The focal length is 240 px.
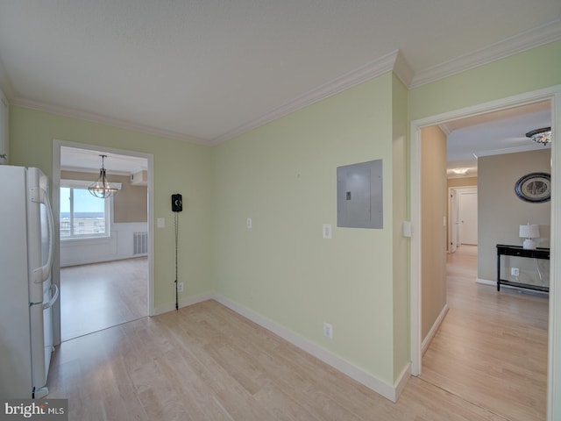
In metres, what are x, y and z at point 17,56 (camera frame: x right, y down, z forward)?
(-1.85, -1.08, 1.65)

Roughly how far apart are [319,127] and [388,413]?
228 cm

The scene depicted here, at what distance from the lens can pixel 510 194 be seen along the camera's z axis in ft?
13.8

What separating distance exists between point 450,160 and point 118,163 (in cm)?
762

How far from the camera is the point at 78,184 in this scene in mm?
6031

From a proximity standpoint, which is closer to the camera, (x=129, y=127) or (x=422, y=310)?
(x=422, y=310)

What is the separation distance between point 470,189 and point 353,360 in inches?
341

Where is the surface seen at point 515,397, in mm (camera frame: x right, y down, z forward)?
(1749, 1391, 1747)

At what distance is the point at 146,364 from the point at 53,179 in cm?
210

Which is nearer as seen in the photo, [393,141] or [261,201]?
[393,141]

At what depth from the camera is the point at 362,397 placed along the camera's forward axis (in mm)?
1755

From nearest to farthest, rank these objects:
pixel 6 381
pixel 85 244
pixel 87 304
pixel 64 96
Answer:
pixel 6 381
pixel 64 96
pixel 87 304
pixel 85 244

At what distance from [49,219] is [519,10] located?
3430 millimetres

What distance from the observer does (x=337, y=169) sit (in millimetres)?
2064

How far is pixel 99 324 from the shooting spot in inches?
116

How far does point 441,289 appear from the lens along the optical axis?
2998 millimetres

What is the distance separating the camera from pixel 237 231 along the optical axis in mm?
3262

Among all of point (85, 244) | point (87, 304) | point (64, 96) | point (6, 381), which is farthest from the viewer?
point (85, 244)

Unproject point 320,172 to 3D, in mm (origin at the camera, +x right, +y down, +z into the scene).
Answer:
(373, -356, 2197)

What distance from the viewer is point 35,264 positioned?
171cm

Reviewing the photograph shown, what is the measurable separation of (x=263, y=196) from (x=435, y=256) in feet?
6.95

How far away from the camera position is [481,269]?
4.48 m

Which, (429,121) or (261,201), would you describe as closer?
(429,121)
